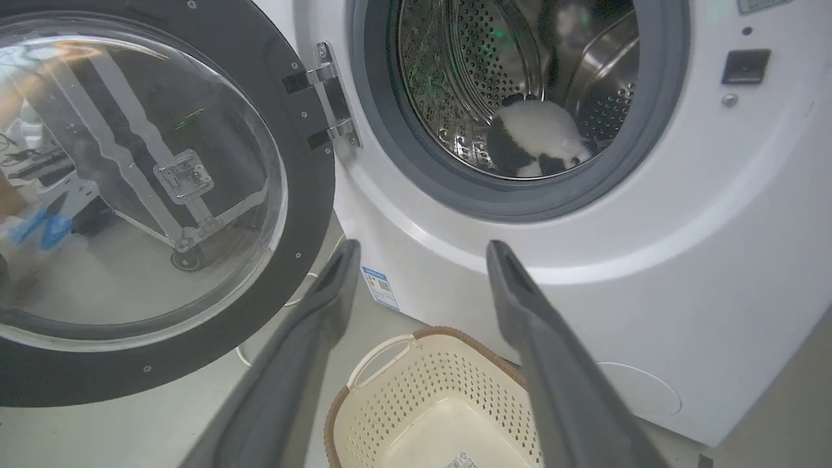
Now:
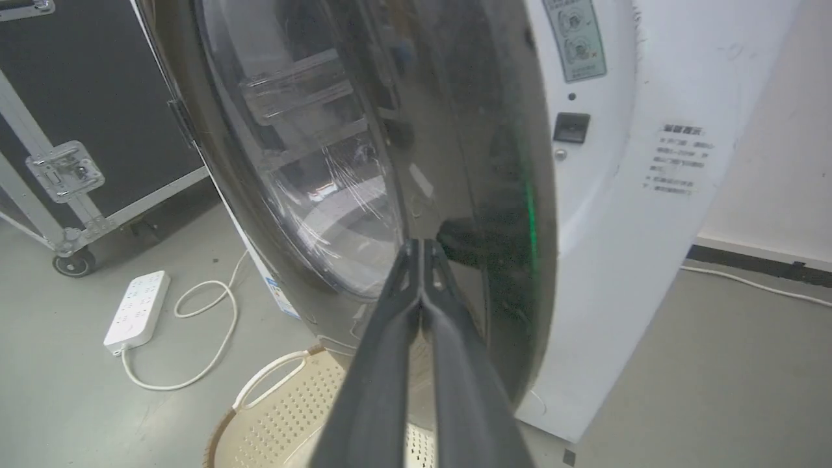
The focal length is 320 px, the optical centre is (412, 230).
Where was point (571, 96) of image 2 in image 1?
[746, 30]
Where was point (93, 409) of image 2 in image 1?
[210, 388]
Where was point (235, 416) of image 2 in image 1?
[349, 394]
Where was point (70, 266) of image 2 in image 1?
[185, 262]
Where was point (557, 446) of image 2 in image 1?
[691, 451]
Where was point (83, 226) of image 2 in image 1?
[197, 225]
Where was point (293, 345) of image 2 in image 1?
[387, 334]
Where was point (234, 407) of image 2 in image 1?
[348, 385]
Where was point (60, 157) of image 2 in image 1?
[178, 164]
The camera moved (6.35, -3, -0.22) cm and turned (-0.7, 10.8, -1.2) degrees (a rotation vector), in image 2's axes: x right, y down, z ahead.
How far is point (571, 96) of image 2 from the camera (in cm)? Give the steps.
In image 1: (746, 30)
Lens distortion: too large to triangulate
Depth ~ 22.4 cm
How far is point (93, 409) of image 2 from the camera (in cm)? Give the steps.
In image 1: (210, 388)
Lens distortion: too large to triangulate
Depth ~ 59.3 cm
